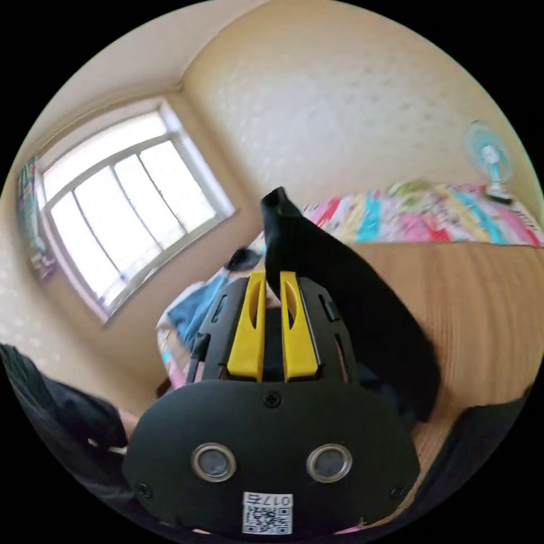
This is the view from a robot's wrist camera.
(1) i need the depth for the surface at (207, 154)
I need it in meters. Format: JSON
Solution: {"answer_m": 1.45}
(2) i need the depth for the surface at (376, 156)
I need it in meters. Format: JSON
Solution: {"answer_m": 0.82}
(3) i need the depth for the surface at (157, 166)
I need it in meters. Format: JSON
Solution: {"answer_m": 1.23}
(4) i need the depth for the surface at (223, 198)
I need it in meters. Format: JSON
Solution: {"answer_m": 1.65}
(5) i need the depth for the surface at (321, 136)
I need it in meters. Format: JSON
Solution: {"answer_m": 0.95}
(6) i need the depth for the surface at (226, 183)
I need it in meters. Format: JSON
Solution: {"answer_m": 1.65}
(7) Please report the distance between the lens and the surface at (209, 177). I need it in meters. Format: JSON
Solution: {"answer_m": 1.51}
